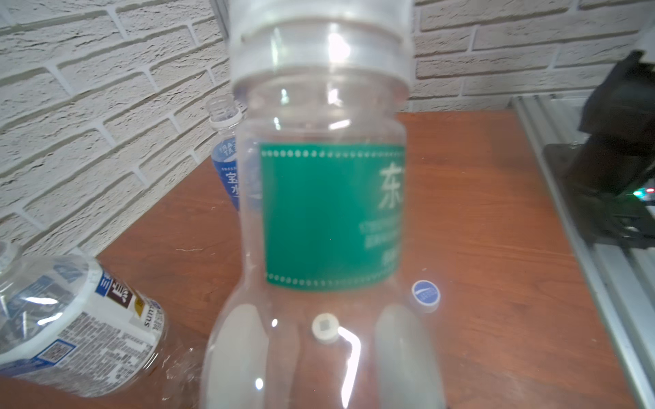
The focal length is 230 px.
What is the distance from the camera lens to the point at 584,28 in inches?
16.78

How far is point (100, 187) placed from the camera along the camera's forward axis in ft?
1.467

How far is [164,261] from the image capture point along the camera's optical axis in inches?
15.06

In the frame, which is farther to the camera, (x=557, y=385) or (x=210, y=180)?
(x=210, y=180)

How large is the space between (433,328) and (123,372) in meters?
0.267

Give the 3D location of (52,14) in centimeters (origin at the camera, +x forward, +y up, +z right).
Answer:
(36.6, 29.4, -43.0)

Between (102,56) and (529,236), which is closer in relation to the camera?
(529,236)

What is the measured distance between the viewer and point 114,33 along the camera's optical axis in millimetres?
438

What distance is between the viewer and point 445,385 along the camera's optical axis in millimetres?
209

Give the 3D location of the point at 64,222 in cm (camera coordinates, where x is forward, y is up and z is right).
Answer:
(40.7, -1.7, -45.9)

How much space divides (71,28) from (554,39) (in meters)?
0.876

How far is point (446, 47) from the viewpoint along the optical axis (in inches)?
20.02

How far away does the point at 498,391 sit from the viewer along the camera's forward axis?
0.200 meters

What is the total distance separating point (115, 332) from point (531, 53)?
74.9 cm

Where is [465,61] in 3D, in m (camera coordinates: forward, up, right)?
(0.514, 0.314, 0.320)

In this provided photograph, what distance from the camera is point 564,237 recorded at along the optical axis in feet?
0.934

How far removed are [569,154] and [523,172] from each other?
0.230 ft

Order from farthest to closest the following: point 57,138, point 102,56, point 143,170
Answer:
1. point 143,170
2. point 102,56
3. point 57,138

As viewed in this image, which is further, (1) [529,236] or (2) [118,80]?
(2) [118,80]

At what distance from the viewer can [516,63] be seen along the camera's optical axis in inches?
19.23

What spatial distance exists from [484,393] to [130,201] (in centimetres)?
65.2

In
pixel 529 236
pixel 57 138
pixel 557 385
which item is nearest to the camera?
pixel 557 385

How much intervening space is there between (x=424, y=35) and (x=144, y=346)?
0.670 m
